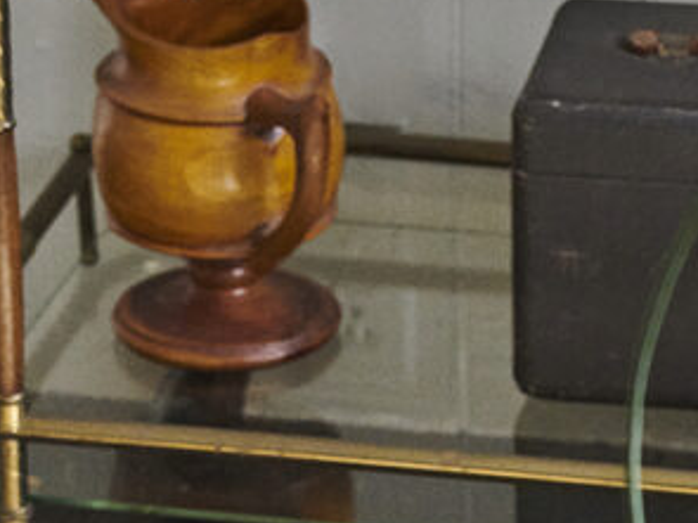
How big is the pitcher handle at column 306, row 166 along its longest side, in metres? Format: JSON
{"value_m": 0.09}
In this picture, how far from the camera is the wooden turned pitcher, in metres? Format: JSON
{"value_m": 2.54}
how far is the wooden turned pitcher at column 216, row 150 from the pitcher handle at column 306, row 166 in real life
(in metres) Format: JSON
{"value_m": 0.05}
